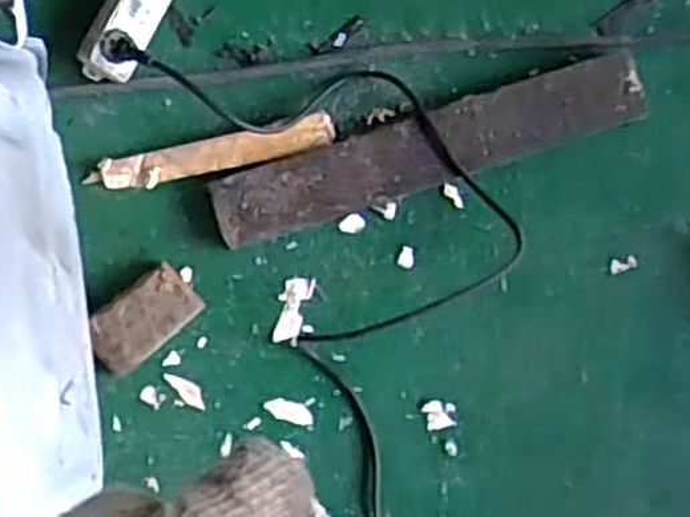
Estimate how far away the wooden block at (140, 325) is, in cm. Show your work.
Endpoints: (96, 356), (185, 281)
Actual size ≈ 11.8 cm
Size in pixels = √((185 − 96)² + (356 − 281)²) = 116 px
Focal length ≈ 920 px
Depth = focal length × actual size / size in pixels = 920 × 11.8 / 116 = 93.6 cm
